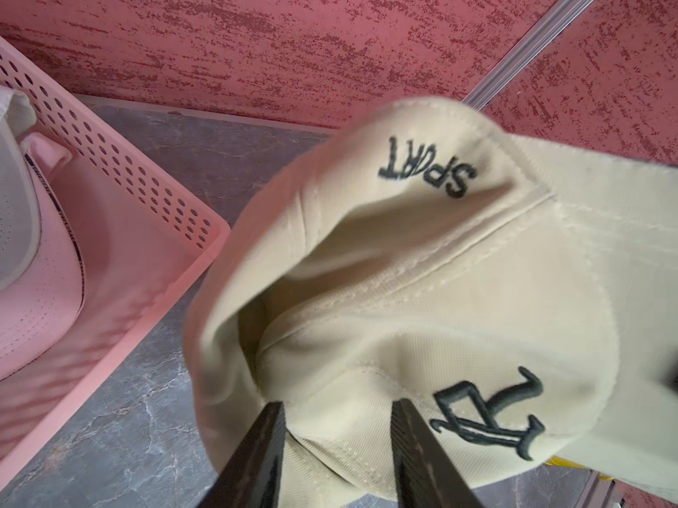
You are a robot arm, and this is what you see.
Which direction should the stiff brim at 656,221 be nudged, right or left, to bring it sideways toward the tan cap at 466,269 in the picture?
left
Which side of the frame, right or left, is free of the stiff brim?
left
